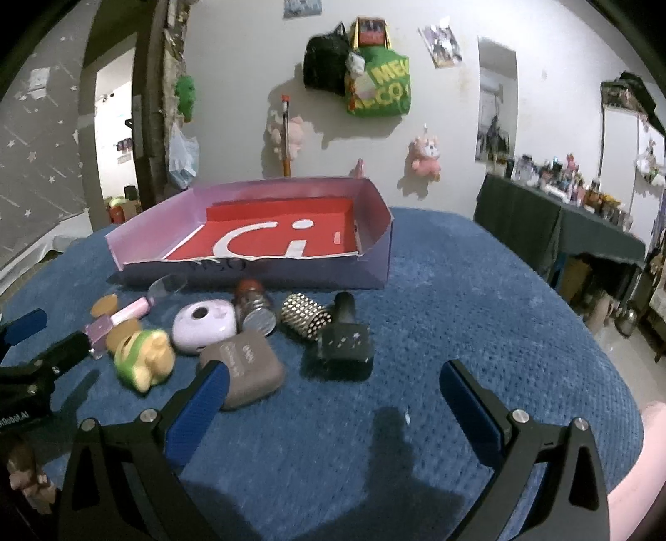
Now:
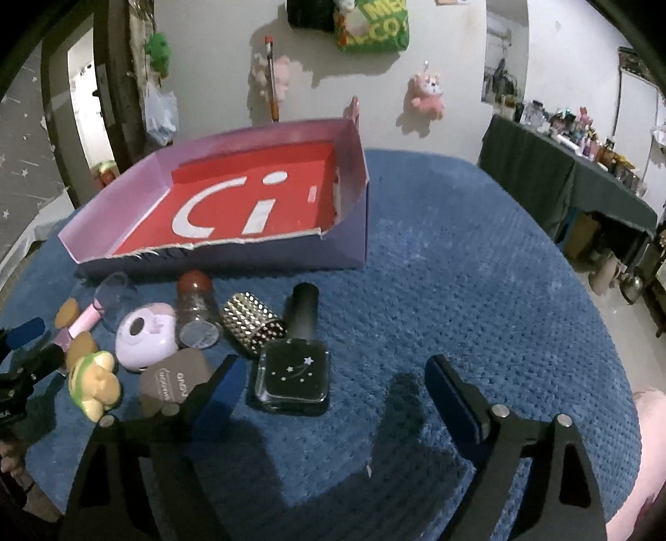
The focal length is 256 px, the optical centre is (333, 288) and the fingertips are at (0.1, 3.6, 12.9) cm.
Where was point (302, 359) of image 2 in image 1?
[352, 334]
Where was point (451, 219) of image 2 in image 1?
[449, 257]
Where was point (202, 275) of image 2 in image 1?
[258, 283]
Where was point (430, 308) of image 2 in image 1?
[438, 314]
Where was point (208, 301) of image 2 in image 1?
[267, 298]
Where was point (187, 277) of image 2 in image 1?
[244, 283]
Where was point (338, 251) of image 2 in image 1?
[368, 273]
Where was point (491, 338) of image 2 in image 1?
[486, 332]
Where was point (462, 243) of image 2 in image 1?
[459, 273]
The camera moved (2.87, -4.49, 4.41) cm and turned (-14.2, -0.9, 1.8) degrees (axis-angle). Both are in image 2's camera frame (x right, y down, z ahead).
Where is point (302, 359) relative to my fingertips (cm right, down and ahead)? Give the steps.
In image 1: (352, 334)
Lens distortion: small
Without the rotation = (352, 334) rotated by (14.2, 0.9, -1.8) degrees = (356, 269)
Parallax in y = 269 - 359 = -90 px
Pixels from centre = 269 - 288 = -19 px
Depth = (focal length * move down - pixels from centre * move ahead) / parallax = (256 * (-4.49) - (-19) * 4.41) / (-90) = (-1149.44 - (-83.79)) / (-90) = -1065.65 / (-90) = 11.8 cm
Right of the camera = (x - centre x) * depth / focal length = (302 - 333) * 11.8 / 256 = -1.4 cm
Down from the camera = (y - centre y) * depth / focal length = (359 - 288) * 11.8 / 256 = 3.3 cm
Offset = (right, down, depth) - fingertips = (-1.4, 3.3, 11.8) - (0.1, 3.6, 12.9) = (-1.5, -0.3, -1.1) cm
If I closed now, would that point be between the fingertips? yes
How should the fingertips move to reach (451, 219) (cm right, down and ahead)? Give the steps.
In image 1: (449, 257)
Lens distortion: too large to triangulate
Estimated depth ≈ 23.1 cm
Right of the camera ≈ 11.8 cm
Down from the camera ≈ -7.0 cm
Offset = (right, down, depth) - fingertips = (11.8, -7.0, 23.1) - (0.1, 3.6, 12.9) = (11.7, -10.6, 10.2) cm
If I closed now, would that point be between the fingertips? no
